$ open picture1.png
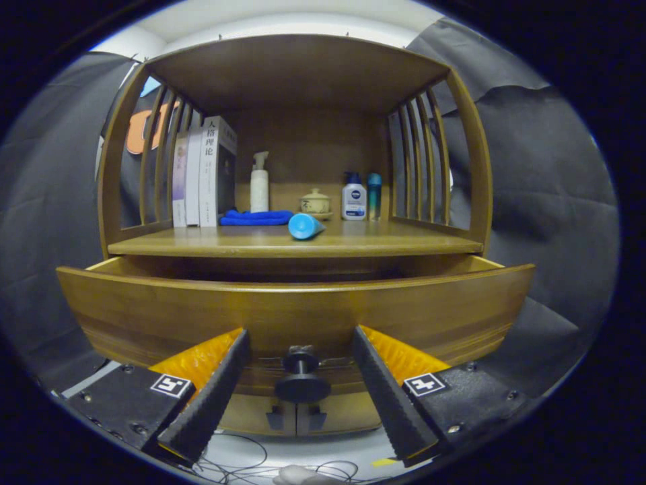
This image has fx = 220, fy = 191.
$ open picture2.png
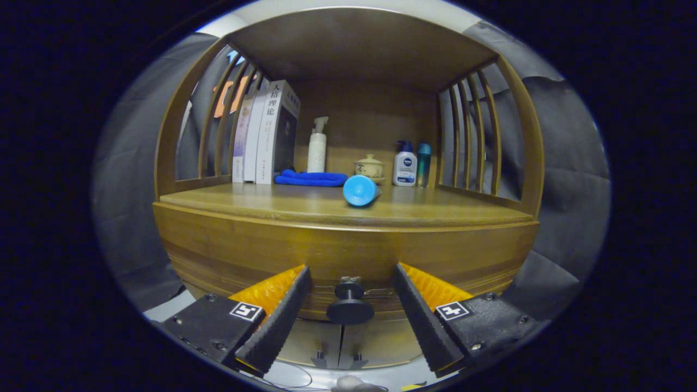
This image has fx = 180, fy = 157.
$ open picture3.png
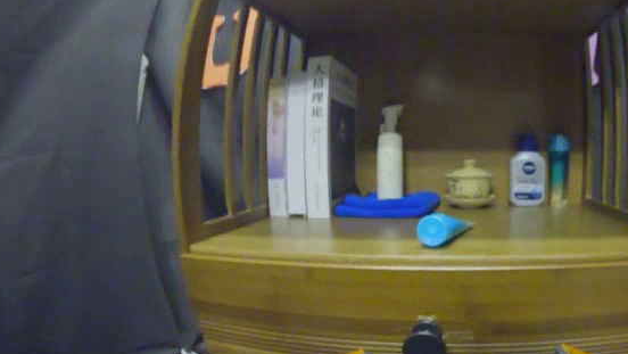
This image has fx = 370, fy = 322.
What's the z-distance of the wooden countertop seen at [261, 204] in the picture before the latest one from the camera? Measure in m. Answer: approximately 0.149 metres
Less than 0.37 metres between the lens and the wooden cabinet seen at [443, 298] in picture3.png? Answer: yes
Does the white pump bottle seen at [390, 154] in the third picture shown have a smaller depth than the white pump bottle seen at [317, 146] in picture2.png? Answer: no
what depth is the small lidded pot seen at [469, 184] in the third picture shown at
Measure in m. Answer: approximately 0.515 metres
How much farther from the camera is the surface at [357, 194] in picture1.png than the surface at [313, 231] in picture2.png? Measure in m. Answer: 0.388 metres
